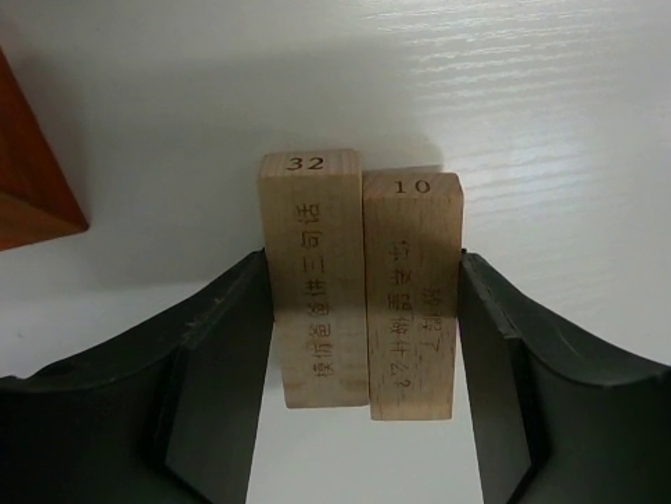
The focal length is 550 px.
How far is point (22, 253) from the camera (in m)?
0.136
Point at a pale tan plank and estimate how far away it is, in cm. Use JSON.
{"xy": [413, 210], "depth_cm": 13.1}
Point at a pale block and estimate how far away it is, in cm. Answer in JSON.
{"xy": [311, 192], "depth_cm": 12.7}
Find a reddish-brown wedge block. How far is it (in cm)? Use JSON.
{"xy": [6, 199], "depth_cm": 11.3}
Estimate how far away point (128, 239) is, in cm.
13.9
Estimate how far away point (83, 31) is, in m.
0.115
